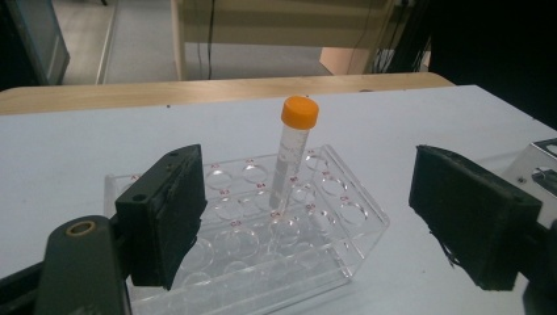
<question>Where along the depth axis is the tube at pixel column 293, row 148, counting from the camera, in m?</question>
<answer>~0.179 m</answer>
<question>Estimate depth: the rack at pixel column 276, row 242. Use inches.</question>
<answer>~6.1 in</answer>
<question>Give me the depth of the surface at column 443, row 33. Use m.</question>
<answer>~1.320 m</answer>
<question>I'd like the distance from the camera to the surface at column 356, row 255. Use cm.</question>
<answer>~19.9 cm</answer>
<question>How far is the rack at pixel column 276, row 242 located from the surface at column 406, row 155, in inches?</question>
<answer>~10.3 in</answer>
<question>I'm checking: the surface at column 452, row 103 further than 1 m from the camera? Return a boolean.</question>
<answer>False</answer>
